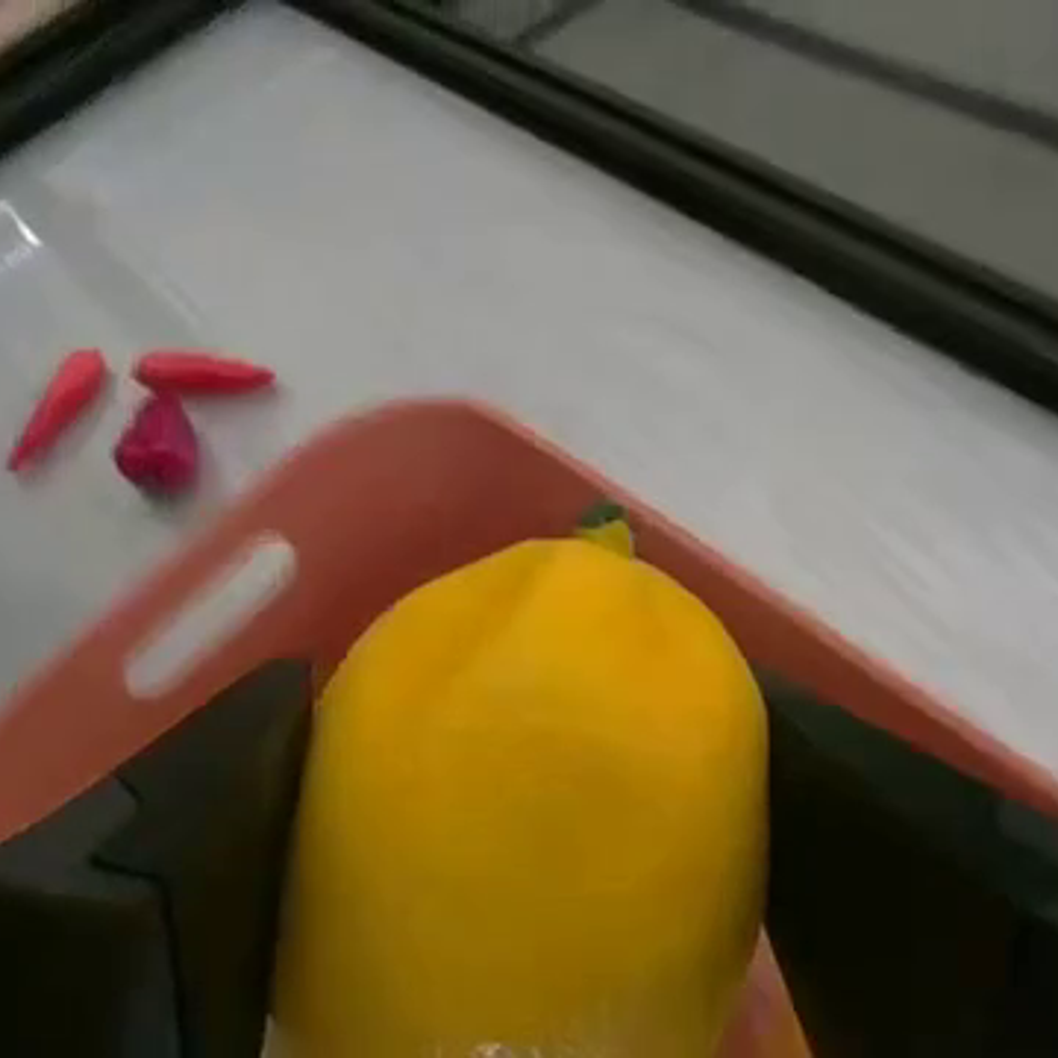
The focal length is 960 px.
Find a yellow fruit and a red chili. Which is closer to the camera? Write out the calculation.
Yellow fruit: at (530, 853), depth ≈ 8.1 cm
Red chili: at (189, 371), depth ≈ 33.7 cm
Compare the depths: 8.1 < 33.7
Closer: yellow fruit
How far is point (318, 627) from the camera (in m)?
0.234
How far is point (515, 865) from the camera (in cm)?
8.0
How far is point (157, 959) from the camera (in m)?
0.058
